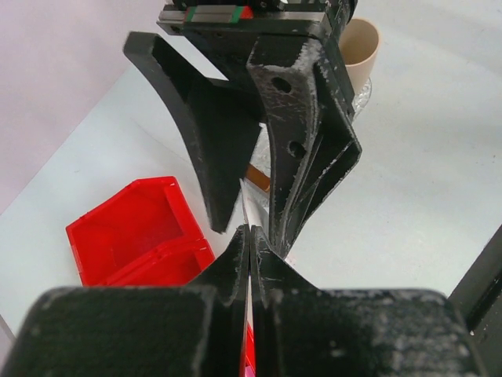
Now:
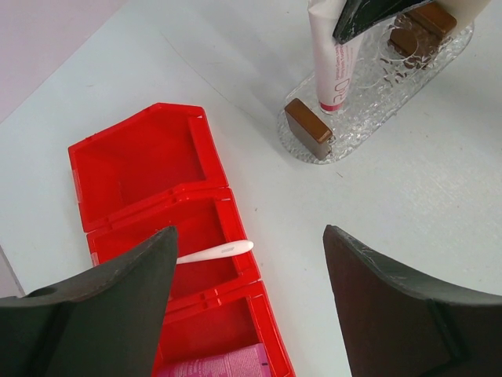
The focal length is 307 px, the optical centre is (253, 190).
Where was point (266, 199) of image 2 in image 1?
hidden
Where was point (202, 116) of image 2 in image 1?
[175, 183]
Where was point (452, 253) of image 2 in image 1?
[390, 260]
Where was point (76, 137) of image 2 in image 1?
[70, 218]
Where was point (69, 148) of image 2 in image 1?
[66, 228]
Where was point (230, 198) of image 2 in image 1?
[206, 247]
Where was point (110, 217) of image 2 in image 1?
[107, 280]
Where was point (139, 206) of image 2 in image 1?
[131, 266]
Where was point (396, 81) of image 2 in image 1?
hidden
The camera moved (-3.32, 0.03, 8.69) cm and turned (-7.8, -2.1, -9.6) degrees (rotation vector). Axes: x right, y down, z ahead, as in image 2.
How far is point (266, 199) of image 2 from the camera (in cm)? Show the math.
In image 1: hidden, so can't triangulate
Depth by eye ≈ 41.0 cm
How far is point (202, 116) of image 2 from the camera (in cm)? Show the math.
In image 1: (175, 183)
Lens distortion: small
Corrected for the turn = (175, 183) rotated by (7.8, 2.1, 9.6) degrees = (192, 129)
Shift in y = 129 - 116 = 13 px
Pixels from centre = 129 - 190 = -61 px
Depth = (focal length · move down - pixels from centre · move ahead) / shift = (307 · 0.03 - (-61) · 8.69) / 13 = (9.21 - (-530.09)) / 13 = 539.3 / 13 = 41.5 cm
